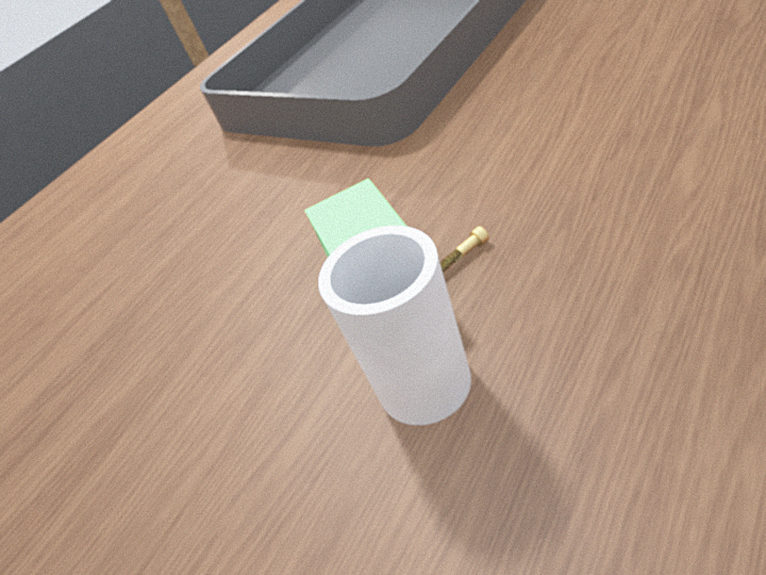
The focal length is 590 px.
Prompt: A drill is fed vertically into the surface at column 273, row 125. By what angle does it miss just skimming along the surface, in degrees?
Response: 0 degrees

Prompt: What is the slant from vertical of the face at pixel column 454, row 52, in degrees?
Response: 0 degrees

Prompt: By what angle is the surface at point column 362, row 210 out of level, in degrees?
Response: 0 degrees

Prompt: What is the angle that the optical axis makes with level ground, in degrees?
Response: 43 degrees

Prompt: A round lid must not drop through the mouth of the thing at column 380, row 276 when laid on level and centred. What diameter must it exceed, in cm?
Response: 3.6 cm

